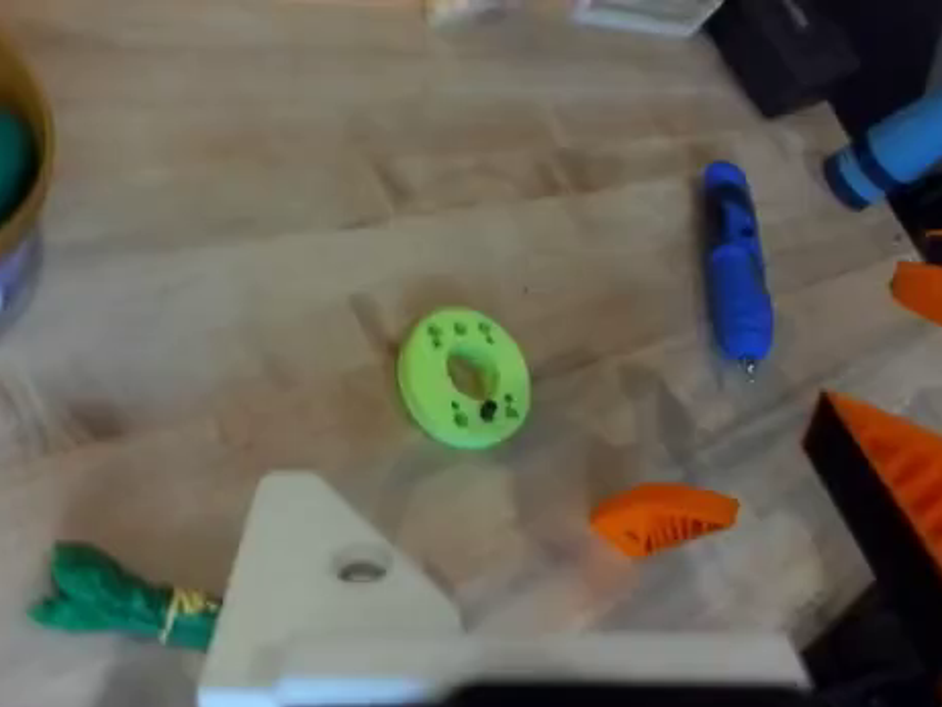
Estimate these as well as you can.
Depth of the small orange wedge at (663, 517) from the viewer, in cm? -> 44.4
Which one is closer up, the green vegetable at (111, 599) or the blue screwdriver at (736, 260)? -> green vegetable
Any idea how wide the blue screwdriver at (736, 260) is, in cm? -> 4.7
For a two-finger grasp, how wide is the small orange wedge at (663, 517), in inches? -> 1.7
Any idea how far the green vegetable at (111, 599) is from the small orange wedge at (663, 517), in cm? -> 29.8
